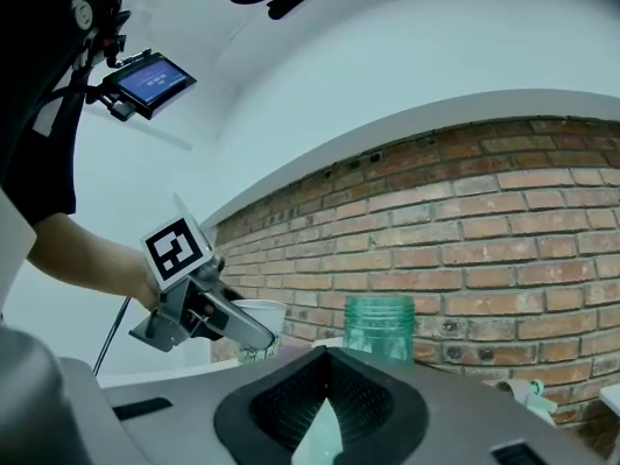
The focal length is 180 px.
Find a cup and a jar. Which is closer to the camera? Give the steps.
Cup: at (272, 312), depth ≈ 19.8 cm
Jar: at (380, 324), depth ≈ 12.7 cm
Comparison: 12.7 < 19.8
Answer: jar
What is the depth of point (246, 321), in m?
0.17
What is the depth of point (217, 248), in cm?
115.1
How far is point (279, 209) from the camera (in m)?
0.77
